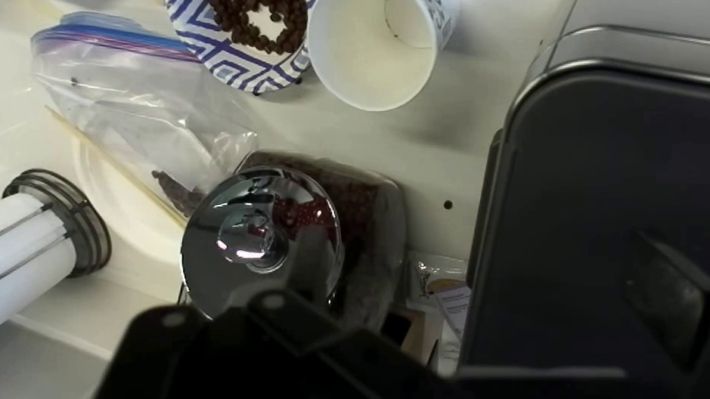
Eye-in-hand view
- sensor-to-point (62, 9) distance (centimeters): 60.0
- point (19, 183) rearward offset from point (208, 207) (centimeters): 32.9
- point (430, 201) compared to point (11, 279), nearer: point (430, 201)
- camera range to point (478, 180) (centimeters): 49.8
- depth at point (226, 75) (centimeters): 51.1
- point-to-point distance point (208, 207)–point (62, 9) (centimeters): 33.1
